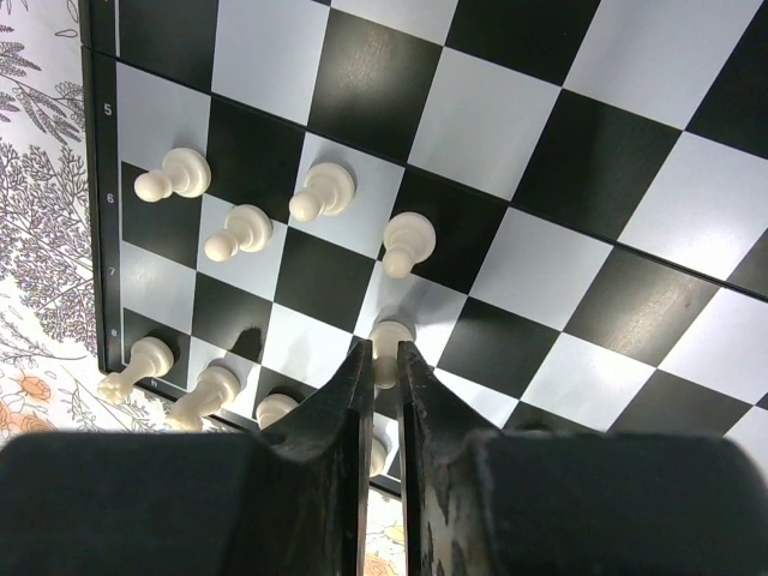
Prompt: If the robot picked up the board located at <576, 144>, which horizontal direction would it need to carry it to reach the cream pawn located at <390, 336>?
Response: left

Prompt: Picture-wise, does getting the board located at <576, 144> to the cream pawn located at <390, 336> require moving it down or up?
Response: down

